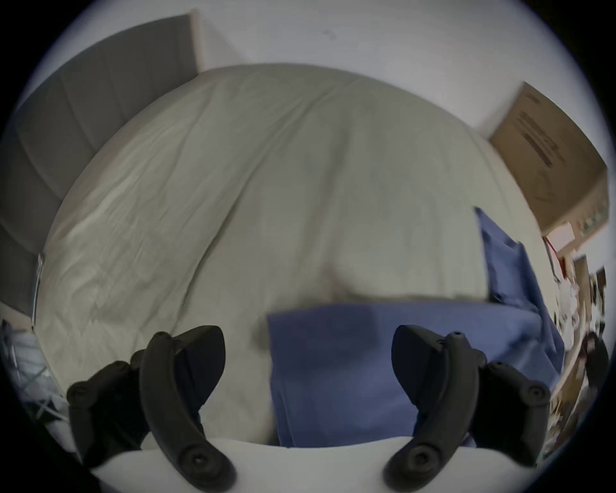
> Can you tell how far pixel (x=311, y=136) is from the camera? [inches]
Roughly 8.8 inches.
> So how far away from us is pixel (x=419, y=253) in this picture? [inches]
Pixel (x=419, y=253) sits about 6.4 inches away.
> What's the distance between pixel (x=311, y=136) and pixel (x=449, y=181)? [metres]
roughly 0.232 metres
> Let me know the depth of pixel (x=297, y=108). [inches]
Around 10.4 inches.
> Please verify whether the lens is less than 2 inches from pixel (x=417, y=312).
No
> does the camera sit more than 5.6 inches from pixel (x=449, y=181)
Yes
